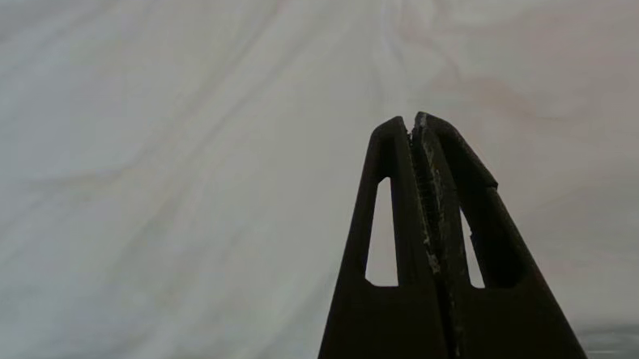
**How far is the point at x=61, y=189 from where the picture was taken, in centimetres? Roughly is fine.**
It's 57 cm away.

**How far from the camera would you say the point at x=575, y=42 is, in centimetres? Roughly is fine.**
28 cm.

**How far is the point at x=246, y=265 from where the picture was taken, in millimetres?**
Approximately 459 mm.

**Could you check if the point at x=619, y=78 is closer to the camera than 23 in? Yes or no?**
Yes

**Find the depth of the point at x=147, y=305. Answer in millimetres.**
It's about 497 mm away.

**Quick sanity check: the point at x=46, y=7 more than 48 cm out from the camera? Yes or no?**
Yes

